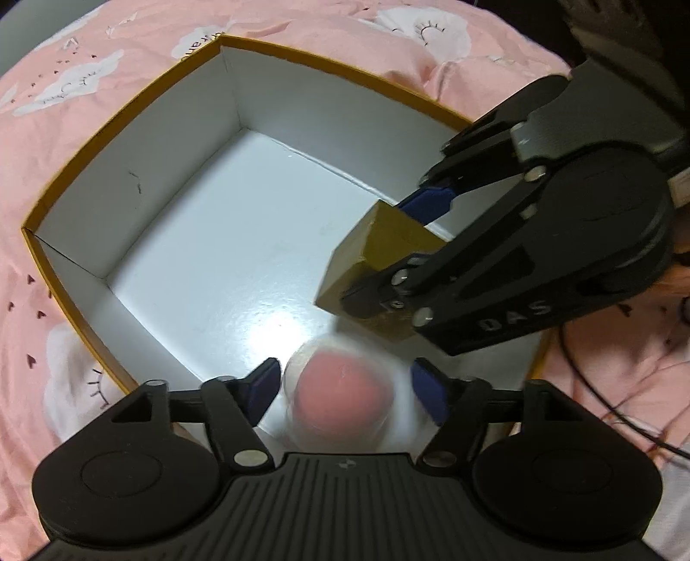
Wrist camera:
**Find the small gold box. Give the pixel, then the depth in inches. Answer 'skip' if you can't see it.**
<380, 258>, 5.6 in

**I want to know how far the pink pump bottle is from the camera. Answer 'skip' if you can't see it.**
skip

